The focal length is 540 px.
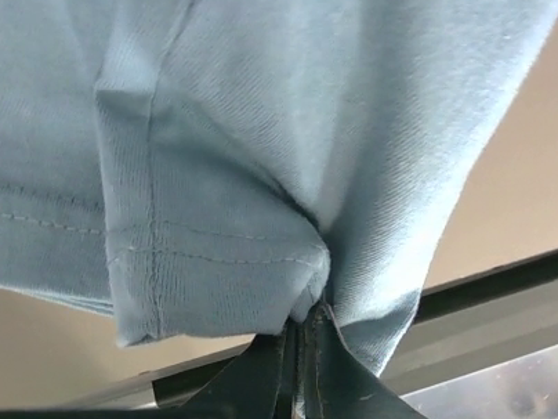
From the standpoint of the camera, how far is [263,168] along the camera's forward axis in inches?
5.39

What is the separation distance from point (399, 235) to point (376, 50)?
0.046 m

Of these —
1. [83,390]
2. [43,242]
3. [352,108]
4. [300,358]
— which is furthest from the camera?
[83,390]

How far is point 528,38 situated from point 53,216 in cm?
12.6

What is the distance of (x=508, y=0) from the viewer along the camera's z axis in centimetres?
11.1

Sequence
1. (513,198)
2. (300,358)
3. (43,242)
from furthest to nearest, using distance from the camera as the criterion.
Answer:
(513,198), (43,242), (300,358)

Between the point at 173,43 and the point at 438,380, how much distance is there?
1.129 ft

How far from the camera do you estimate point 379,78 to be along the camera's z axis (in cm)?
11.9

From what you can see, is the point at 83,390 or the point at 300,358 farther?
the point at 83,390

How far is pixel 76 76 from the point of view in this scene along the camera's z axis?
0.408 ft

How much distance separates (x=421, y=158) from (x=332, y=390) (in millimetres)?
64

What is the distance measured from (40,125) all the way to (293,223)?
0.065m

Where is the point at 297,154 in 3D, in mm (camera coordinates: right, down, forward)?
(5, -13, 133)

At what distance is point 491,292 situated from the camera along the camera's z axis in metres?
0.297

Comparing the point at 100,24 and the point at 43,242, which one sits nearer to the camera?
the point at 100,24

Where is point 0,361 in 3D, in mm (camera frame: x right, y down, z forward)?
(-108, 59, 207)

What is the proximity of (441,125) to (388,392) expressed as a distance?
0.065 m

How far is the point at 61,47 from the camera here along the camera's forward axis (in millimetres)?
119

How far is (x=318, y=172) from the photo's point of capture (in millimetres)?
135

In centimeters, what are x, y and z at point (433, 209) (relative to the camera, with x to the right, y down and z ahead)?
(3.9, 0.0, 13.5)

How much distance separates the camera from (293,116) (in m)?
0.128

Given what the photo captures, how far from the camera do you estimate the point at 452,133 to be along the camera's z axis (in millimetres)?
124

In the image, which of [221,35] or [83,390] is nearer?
[221,35]
